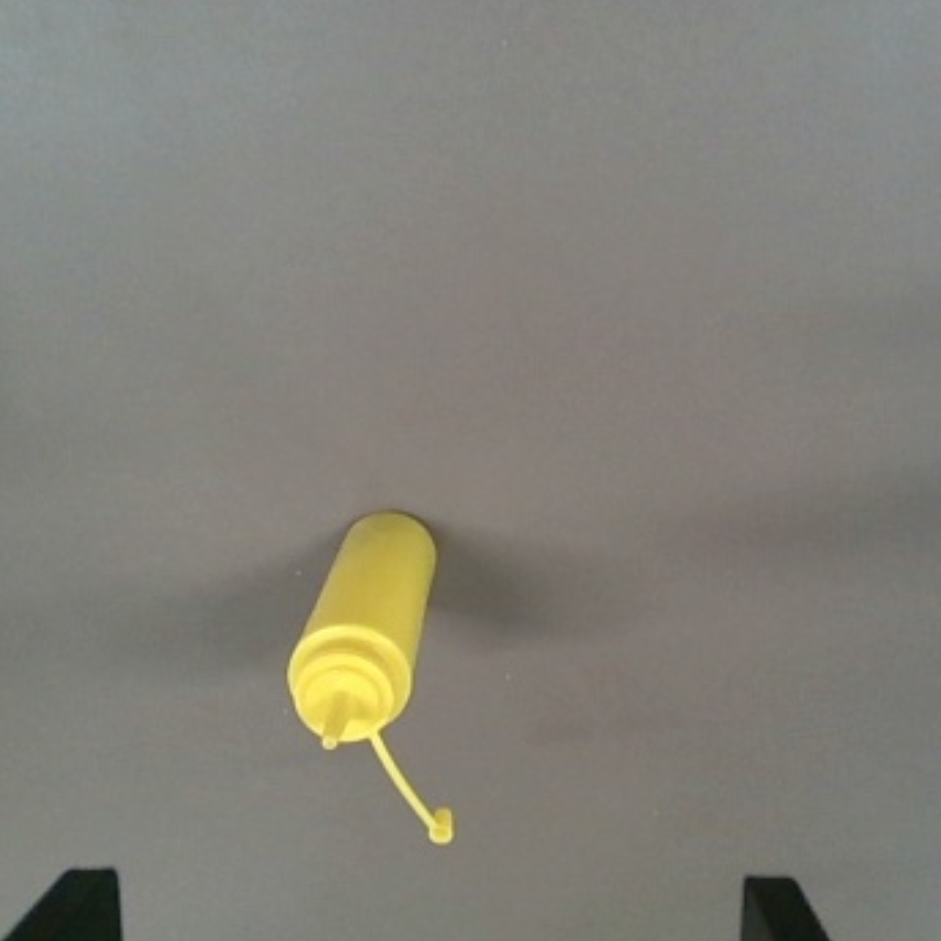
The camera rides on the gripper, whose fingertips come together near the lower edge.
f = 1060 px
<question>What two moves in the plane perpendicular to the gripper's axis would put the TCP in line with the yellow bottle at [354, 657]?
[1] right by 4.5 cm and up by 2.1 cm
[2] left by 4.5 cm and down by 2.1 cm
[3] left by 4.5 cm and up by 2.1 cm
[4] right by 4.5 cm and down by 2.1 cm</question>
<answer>[2]</answer>
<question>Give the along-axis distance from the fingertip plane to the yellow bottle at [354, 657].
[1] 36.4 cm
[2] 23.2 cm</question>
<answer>[2]</answer>
